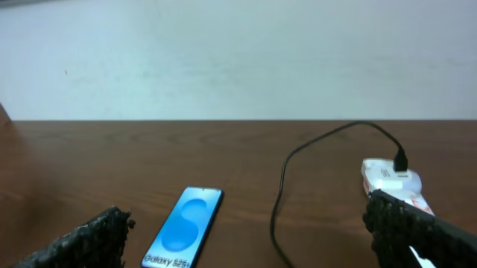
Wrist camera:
Q1. State the up/down offset of the phone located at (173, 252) from the gripper's pointing line in the end effector's frame. (in centimeters) Count up as positive.
A1. -21.9

Q2. How much more must the gripper move forward for its fingers to be level with the phone, in centimeters?
A2. 16.2

Q3. Say whether the phone is left of the gripper. (Y/N)
A3. Y.

